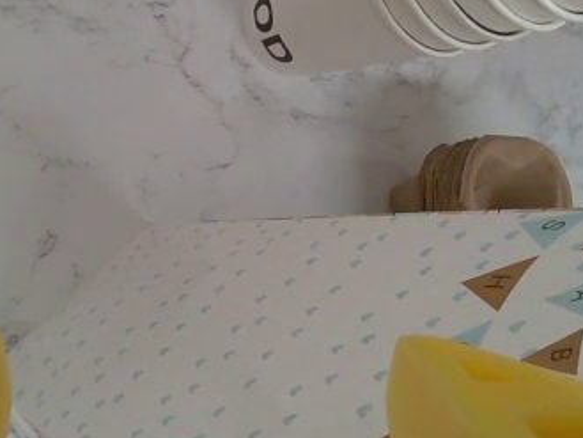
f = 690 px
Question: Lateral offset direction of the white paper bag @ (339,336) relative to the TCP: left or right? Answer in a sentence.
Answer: Horizontally, the white paper bag @ (339,336) is offset from the gripper to the right.

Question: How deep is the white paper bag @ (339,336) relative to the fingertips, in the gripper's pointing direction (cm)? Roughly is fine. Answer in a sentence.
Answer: Only counting the approach direction, the white paper bag @ (339,336) is forward of the fingertip plane by 6 centimetres.

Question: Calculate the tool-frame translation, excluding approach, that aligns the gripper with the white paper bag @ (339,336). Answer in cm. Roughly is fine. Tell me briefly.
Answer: It's 3 centimetres to the right and 5 centimetres down.

